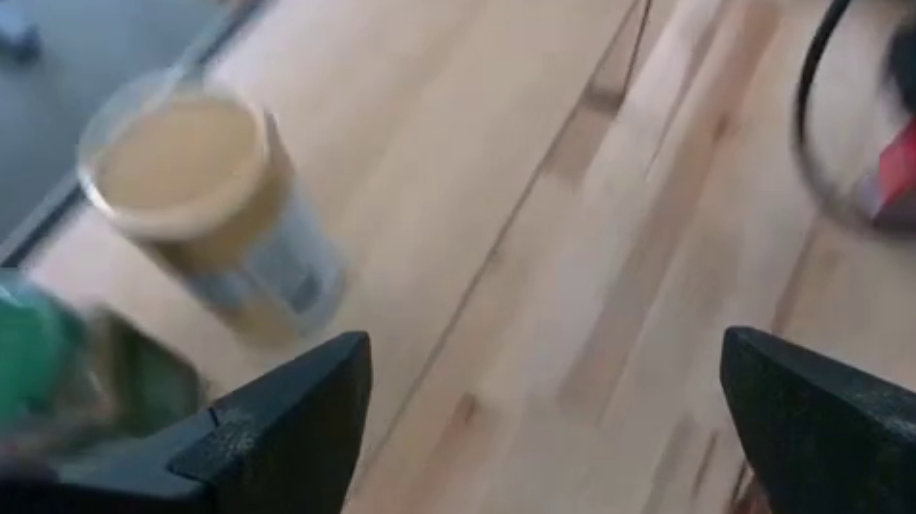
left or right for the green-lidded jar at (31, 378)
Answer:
Left
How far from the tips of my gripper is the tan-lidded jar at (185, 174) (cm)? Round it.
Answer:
~14 cm
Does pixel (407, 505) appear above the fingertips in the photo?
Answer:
No
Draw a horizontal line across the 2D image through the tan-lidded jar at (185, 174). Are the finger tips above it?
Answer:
No
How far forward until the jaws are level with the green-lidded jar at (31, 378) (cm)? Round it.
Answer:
~5 cm
